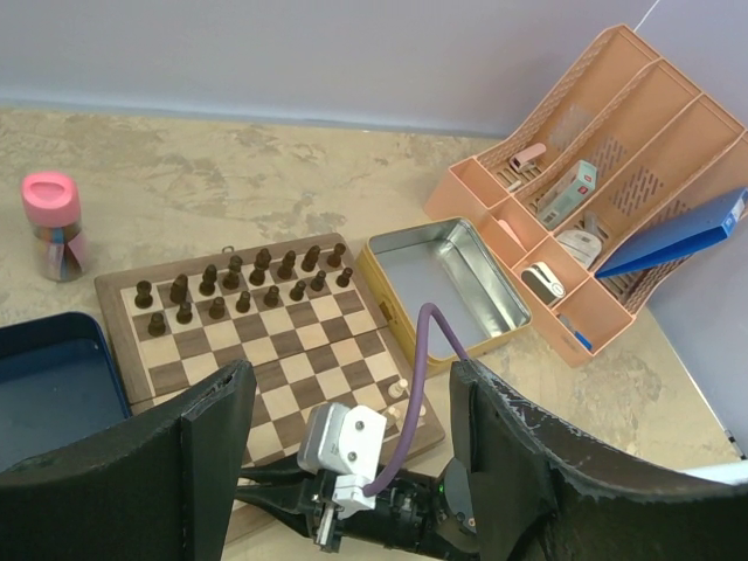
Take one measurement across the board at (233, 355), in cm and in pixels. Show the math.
True size ~ 28.4 cm
Opposite edges: (124, 385), (382, 315)
Size in the image = sqrt((382 - 124)**2 + (385 - 315)**2) = 267 px
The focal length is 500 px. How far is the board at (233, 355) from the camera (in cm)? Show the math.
Depth = focal length * true size / size in the image = 500 * 28.4 / 267 = 53.2 cm
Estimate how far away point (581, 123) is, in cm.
84.9
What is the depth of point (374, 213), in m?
0.734
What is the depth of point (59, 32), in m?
0.577
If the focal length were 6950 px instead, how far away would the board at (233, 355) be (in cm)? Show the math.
Depth = focal length * true size / size in the image = 6950 * 28.4 / 267 = 739.3 cm
